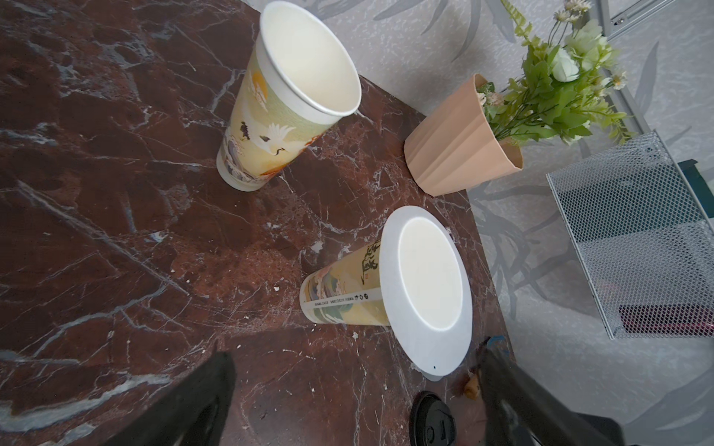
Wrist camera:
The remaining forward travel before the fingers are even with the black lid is 5.2 inches.
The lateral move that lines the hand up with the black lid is 4.4 inches right.
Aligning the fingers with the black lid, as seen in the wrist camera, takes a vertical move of 12.6 inches down.
